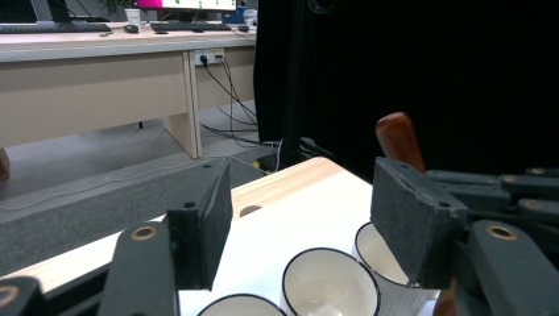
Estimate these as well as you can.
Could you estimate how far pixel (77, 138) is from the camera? about 6.5 ft
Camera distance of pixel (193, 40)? about 4.8 ft
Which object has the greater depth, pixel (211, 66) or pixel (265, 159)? pixel (265, 159)
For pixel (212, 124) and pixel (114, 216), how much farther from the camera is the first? about 3.0 ft
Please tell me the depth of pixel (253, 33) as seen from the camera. about 5.5 ft
